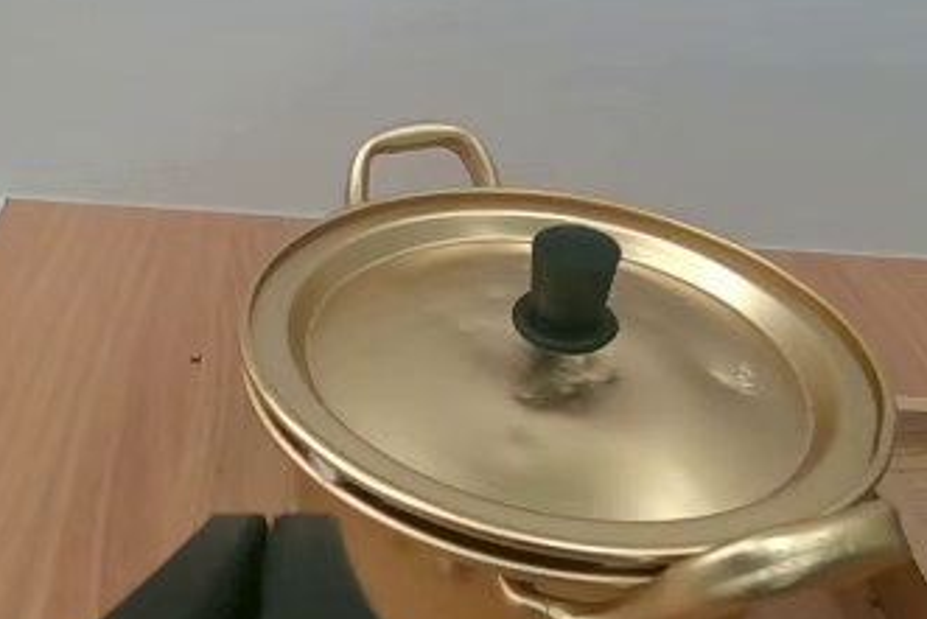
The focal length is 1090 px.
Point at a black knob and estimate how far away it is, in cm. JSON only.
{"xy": [567, 315], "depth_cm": 27.9}
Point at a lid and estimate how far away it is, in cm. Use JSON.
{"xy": [558, 376], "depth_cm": 27.2}
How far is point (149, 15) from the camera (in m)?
0.448
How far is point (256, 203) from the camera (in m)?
0.495
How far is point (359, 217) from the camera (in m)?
0.341
